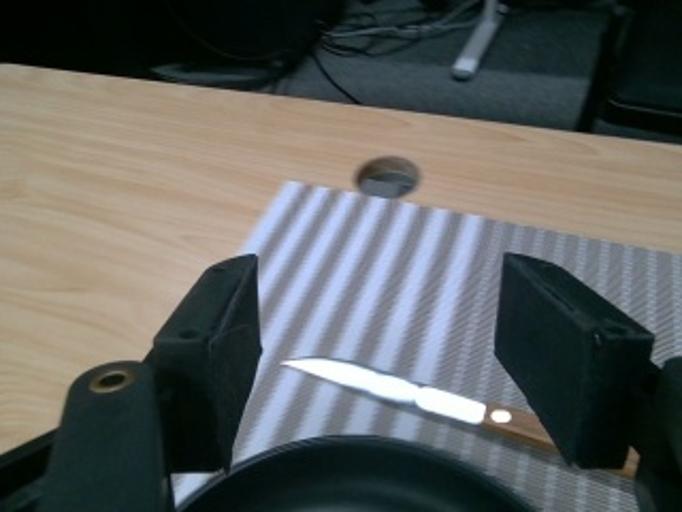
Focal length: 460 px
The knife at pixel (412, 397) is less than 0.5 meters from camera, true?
Yes.
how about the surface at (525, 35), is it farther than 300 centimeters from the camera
No.
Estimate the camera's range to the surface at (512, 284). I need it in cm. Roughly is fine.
About 9 centimeters.
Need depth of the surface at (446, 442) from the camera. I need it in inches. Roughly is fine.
About 9 inches.
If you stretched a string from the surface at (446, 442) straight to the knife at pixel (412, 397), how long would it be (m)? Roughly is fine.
About 0.03 meters.
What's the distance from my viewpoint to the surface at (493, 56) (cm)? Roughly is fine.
About 163 centimeters.
